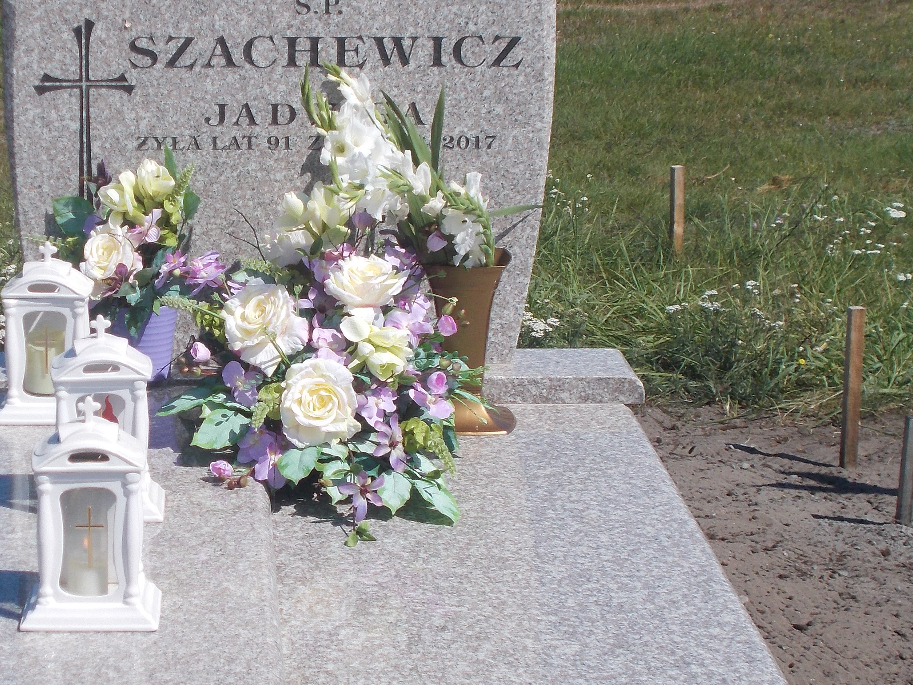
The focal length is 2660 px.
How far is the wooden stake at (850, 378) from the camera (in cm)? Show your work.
Edges: (856, 305), (847, 471)
Actual span: about 35.3 cm
Span in the image = sqrt((856 - 847)^2 + (471 - 305)^2) = 166 px
Distance from the camera = focal length * actual span / span in the image = 2660 * 35.3 / 166 = 565.7 cm
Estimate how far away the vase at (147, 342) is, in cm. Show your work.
Edges: (159, 307), (159, 381)
Actual span: about 12.1 cm
Span in the image = 381 - 307 = 74 px
Distance from the camera = focal length * actual span / span in the image = 2660 * 12.1 / 74 = 434.9 cm
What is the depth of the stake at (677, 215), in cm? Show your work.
Edges: (677, 163), (677, 255)
Actual span: about 25.4 cm
Span in the image = 255 - 163 = 92 px
Distance from the camera = focal length * actual span / span in the image = 2660 * 25.4 / 92 = 734.4 cm
